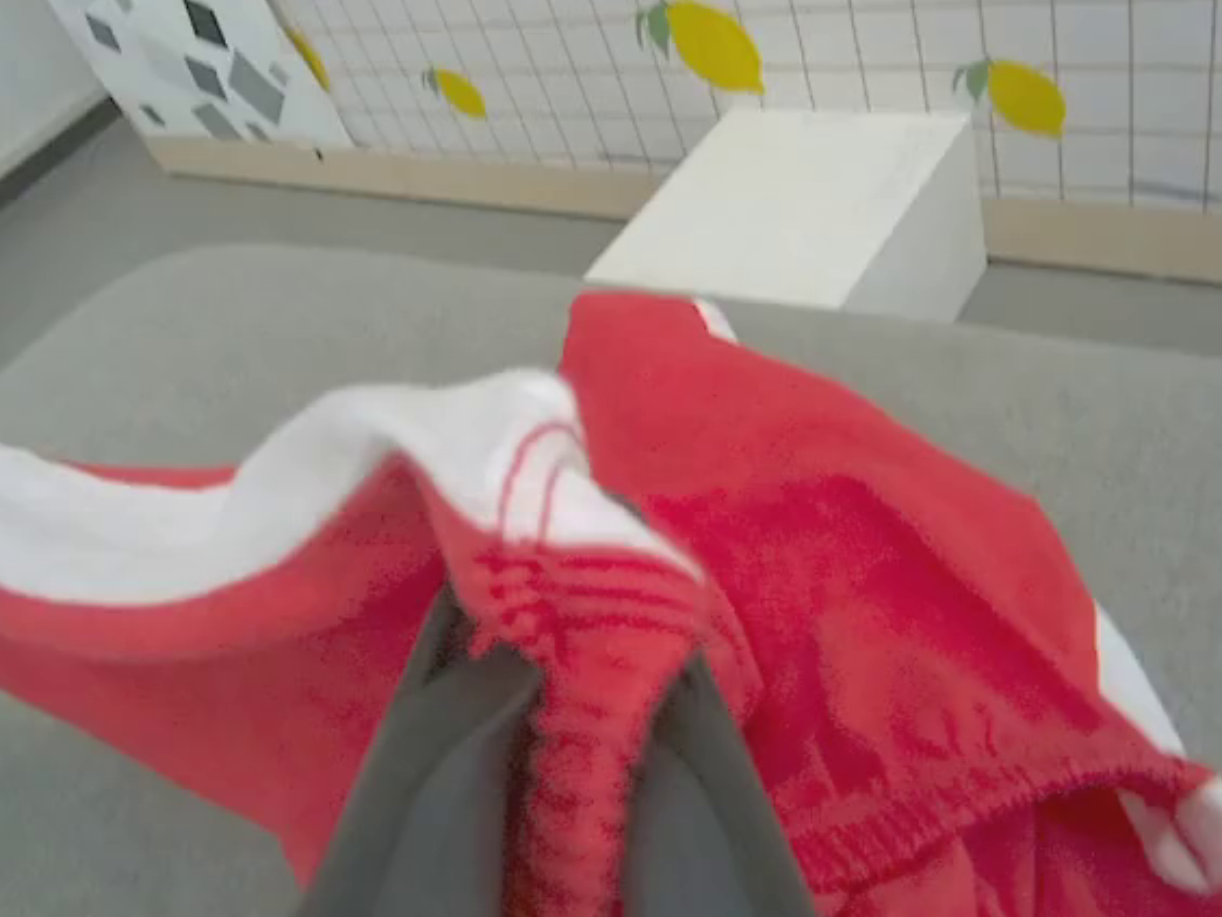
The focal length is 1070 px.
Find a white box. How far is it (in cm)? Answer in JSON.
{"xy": [802, 211], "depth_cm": 79.5}
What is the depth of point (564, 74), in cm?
103.3
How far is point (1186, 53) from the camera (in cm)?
68.4
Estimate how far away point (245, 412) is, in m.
0.469
